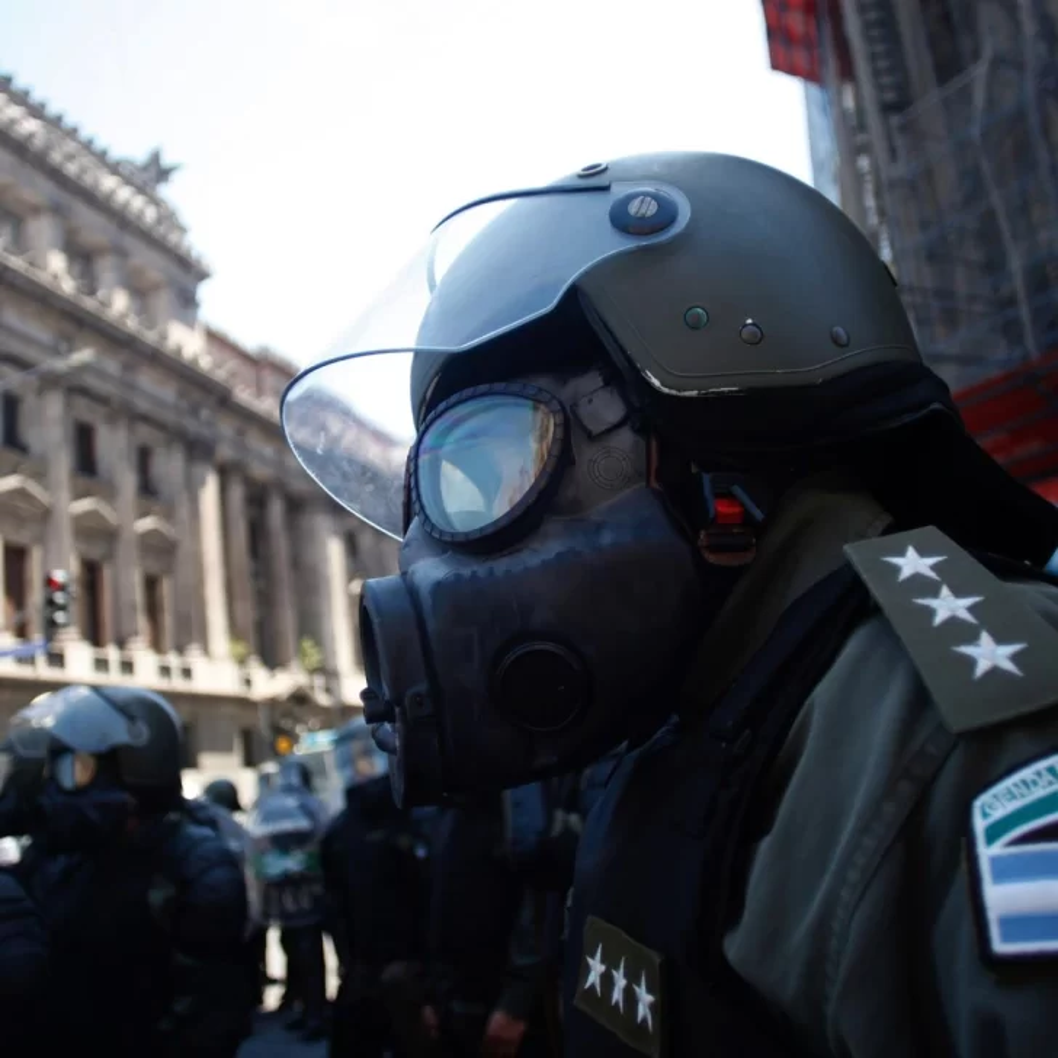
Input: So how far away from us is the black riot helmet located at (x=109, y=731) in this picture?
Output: 3104 millimeters
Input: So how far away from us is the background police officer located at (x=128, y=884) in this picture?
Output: 3000 millimeters
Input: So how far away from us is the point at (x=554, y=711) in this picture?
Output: 1744 millimeters
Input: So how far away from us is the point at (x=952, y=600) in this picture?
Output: 1586 millimeters
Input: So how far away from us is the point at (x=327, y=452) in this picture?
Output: 2179 millimeters
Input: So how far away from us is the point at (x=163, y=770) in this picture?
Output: 3125 millimeters
